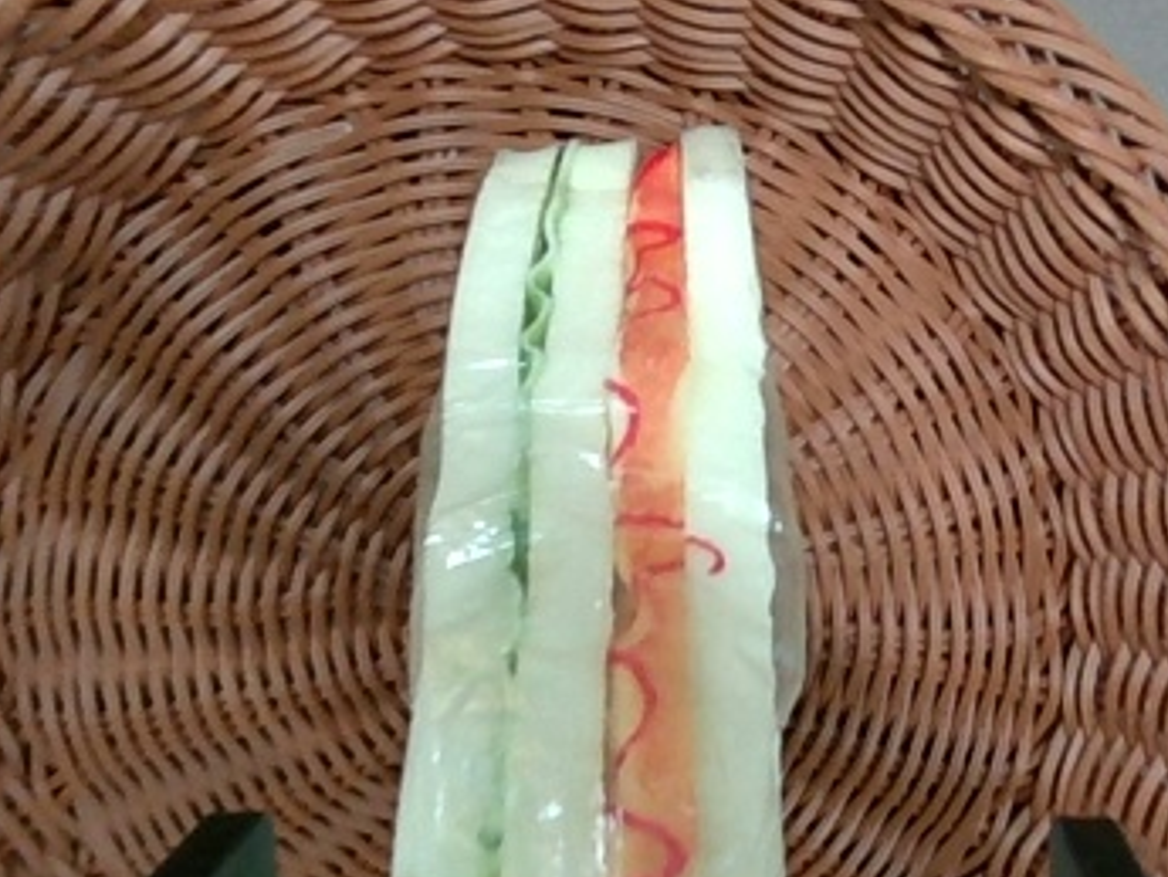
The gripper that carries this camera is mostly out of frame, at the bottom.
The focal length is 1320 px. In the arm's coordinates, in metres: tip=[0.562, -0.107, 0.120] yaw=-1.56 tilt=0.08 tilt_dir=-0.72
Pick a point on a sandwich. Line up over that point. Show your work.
Sandwich: at (600, 672)
Going straight down, the gripper lands at: (673, 830)
Offset right in the picture ≈ -0.009 m
Offset up in the picture ≈ 0.018 m
Picture right, in the arm's axes = (cos(yaw), sin(yaw)) = (cos(-1.56), sin(-1.56)) = (0.011, -1.000)
Picture up, in the arm's axes = (-sin(yaw), cos(yaw)) = (1.000, 0.011)
Move = offset right × picture right + offset up × picture up = -0.009 × (0.011, -1.000) + 0.018 × (1.000, 0.011) = (0.018, 0.009) m
Goal = tip + move = (0.562, -0.107) + (0.018, 0.009) = (0.580, -0.098) m
Length of the move = √(0.018² + 0.009²) = 0.02012 m
Lined up before moving (within 0.02 m)? 0.02012 ≥ 0.02, so no
